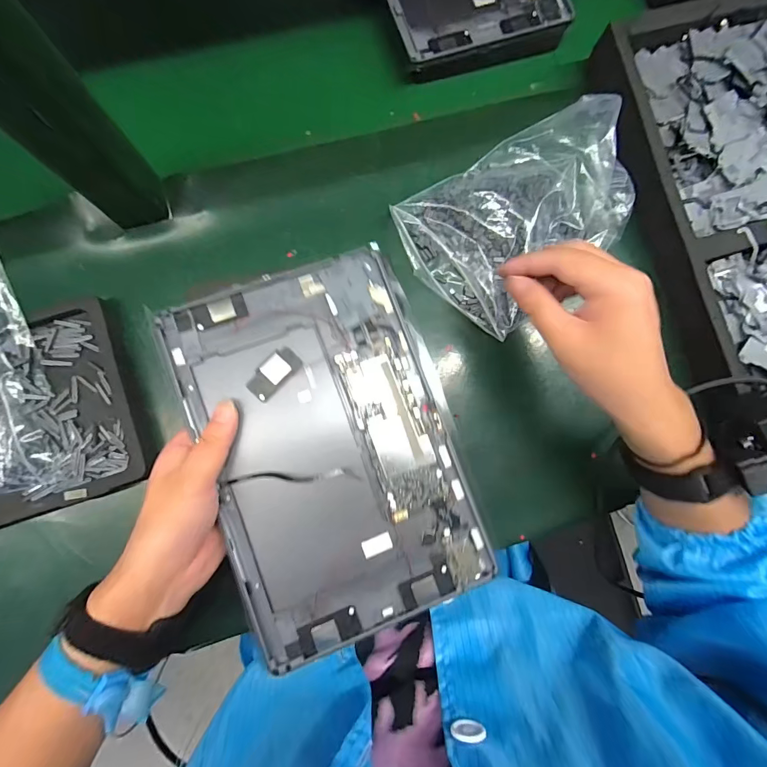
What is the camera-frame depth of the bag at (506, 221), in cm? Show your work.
Opposite edges: (396, 229), (621, 97)
True size across the view ≈ 22.3 cm
Apparent size = √((621 − 396)² + (229 − 97)²) = 261 px
Focal length ≈ 390 px
Distance from the camera = focal length × true size / apparent size = 390 × 22.3 / 261 = 33.3 cm
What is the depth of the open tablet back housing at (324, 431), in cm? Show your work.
Opposite edges: (273, 274), (384, 626)
True size across the view ≈ 26.3 cm
Apparent size = √((384 − 273)² + (626 − 274)²) = 369 px
Distance from the camera = focal length × true size / apparent size = 390 × 26.3 / 369 = 27.8 cm
